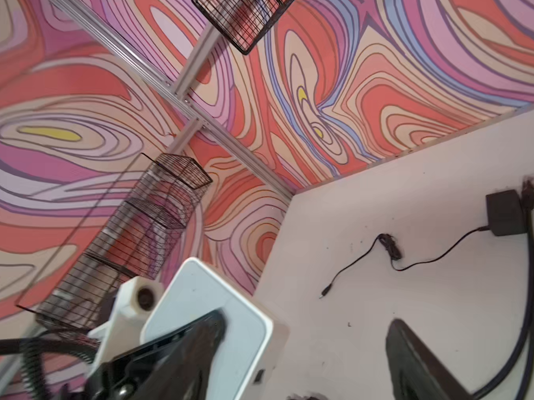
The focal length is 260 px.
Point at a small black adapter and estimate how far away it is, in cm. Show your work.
Location: (505, 215)
Edge pixels: (499, 191), (508, 235)
Size in the image = √((508 − 499)² + (235 − 191)²) = 45 px
Real size ≈ 5.6 cm
Depth = focal length × real size ÷ size in the image = 260 × 5.6 ÷ 45 = 32.4 cm
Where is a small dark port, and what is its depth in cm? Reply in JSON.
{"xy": [259, 376], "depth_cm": 15.8}
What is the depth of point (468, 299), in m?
0.337
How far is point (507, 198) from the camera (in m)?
0.347
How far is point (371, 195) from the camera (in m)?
0.597
